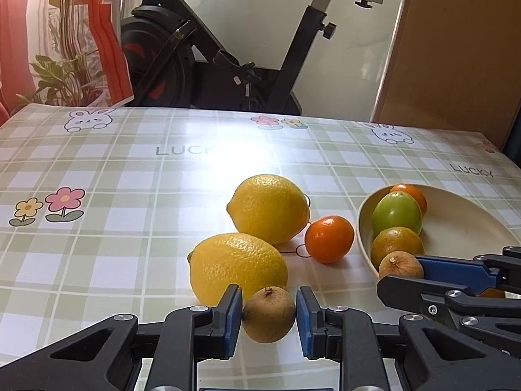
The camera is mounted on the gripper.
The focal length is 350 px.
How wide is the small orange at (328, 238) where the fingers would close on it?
4.0 cm.
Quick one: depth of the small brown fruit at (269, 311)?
13.9 cm.
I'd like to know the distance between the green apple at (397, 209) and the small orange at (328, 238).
6.8 cm.
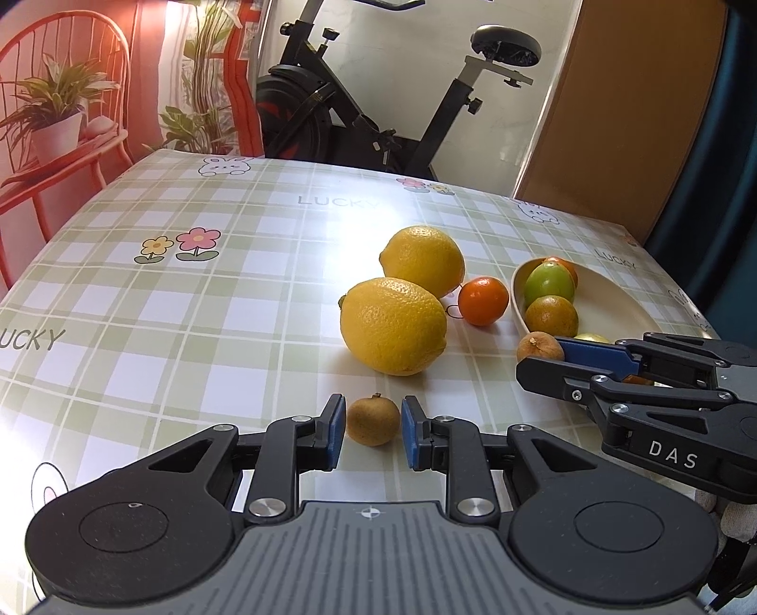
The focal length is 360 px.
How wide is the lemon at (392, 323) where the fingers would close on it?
5.9 cm.
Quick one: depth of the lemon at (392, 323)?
18.7 cm.
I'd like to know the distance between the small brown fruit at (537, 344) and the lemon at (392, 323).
7.8 cm.
